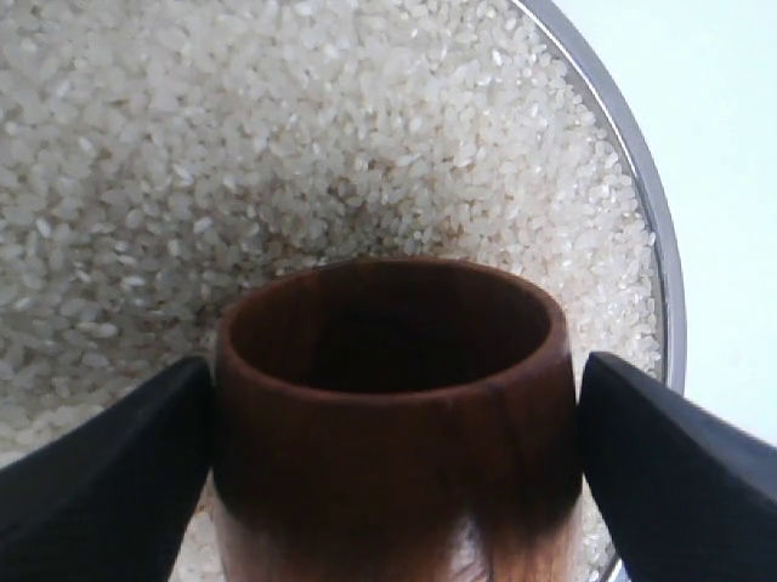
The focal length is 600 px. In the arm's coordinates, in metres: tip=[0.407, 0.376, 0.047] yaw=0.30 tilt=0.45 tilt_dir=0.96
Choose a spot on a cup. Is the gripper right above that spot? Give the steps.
Cup: at (395, 438)
Going straight down, the gripper lands at: (395, 434)
Offset right in the image ≈ -0.015 m
Offset up in the image ≈ 0.014 m
Image right, in the arm's axes = (cos(yaw), sin(yaw)) = (cos(0.30), sin(0.30)) = (0.955, 0.296)
Image up, in the arm's axes = (-sin(yaw), cos(yaw)) = (-0.296, 0.955)
Move = offset right · image right + offset up · image up = -0.015 · (0.955, 0.296) + 0.014 · (-0.296, 0.955) = (-0.018, 0.009) m
Target = tip + move = (0.407, 0.376) + (-0.018, 0.009) = (0.389, 0.385) m
Length of the move = √((-0.018)² + 0.009²) = 0.02012 m
Lined up (within 0.02 m)? 0.02012 ≥ 0.02, so no
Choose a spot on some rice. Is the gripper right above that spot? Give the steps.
Rice: at (244, 146)
Going straight down, the gripper lands at: (395, 434)
Offset right in the image ≈ -0.026 m
Offset up in the image ≈ 0.058 m
Image right, in the arm's axes = (cos(yaw), sin(yaw)) = (cos(0.30), sin(0.30)) = (0.955, 0.296)
Image up, in the arm's axes = (-sin(yaw), cos(yaw)) = (-0.296, 0.955)
Move = offset right · image right + offset up · image up = -0.026 · (0.955, 0.296) + 0.058 · (-0.296, 0.955) = (-0.042, 0.048) m
Target = tip + move = (0.407, 0.376) + (-0.042, 0.048) = (0.365, 0.424) m
Length of the move = √((-0.042)² + 0.048²) = 0.064 m
Lined up (within 0.02 m)? 0.064 ≥ 0.02, so no
